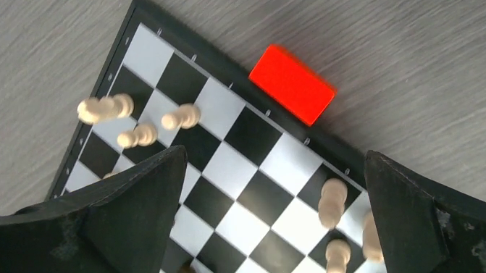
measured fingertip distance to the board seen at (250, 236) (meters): 0.10
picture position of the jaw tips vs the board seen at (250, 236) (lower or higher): higher
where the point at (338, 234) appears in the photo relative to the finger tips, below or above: below
